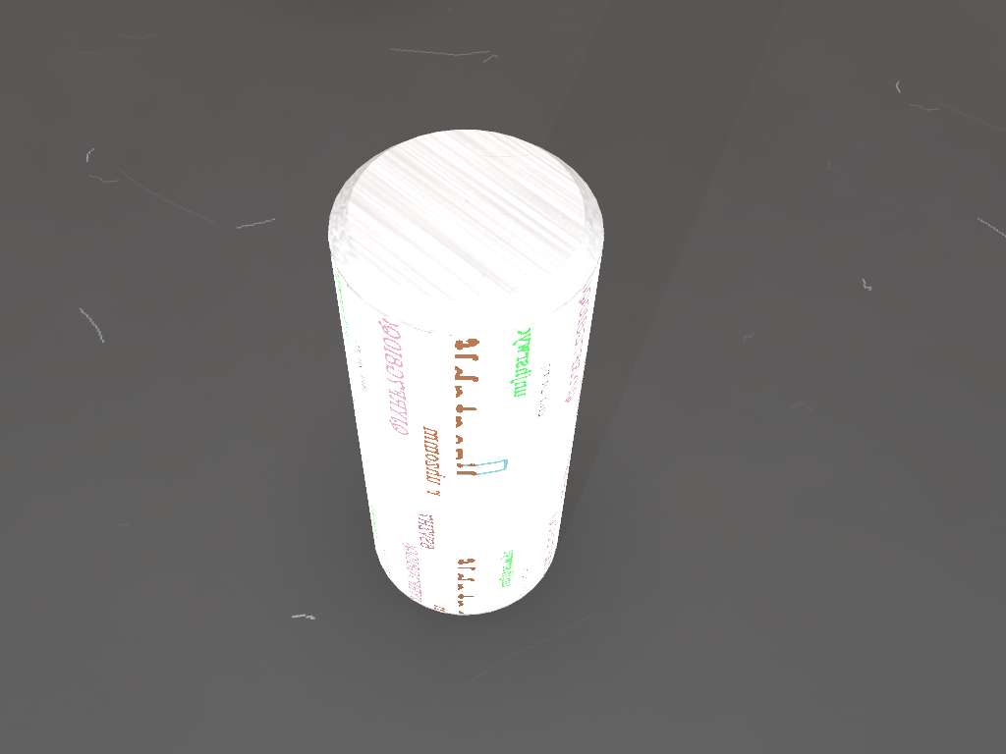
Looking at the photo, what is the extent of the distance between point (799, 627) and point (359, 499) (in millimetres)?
131

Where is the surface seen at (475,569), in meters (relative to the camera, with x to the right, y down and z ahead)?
(-0.007, 0.049, 0.269)

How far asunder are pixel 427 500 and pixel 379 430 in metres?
0.023

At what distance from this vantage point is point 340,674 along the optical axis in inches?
11.23

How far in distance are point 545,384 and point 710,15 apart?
305 mm

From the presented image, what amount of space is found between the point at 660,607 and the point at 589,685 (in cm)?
3.1

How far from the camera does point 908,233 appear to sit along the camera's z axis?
1.269 feet

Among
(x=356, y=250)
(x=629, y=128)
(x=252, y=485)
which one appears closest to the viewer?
(x=356, y=250)

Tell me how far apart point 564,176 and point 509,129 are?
21.4cm

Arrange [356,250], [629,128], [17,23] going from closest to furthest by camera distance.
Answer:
[356,250], [629,128], [17,23]

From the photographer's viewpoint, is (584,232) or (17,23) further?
(17,23)

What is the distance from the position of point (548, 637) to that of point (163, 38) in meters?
0.299

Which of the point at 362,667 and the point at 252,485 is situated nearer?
the point at 362,667

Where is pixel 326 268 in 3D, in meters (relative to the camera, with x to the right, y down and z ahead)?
(-0.061, -0.038, 0.369)

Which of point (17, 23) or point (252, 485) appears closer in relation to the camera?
point (252, 485)

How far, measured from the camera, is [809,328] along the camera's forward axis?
35.9cm

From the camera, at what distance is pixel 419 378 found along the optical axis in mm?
203

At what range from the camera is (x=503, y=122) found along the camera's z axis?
41.5cm

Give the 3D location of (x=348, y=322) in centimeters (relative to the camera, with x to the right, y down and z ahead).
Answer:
(-3.0, -1.1, 20.8)

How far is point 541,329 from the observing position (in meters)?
0.195

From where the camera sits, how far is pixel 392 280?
19.1 cm

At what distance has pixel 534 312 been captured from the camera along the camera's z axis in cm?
19.1

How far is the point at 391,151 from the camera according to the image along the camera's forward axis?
0.210 meters
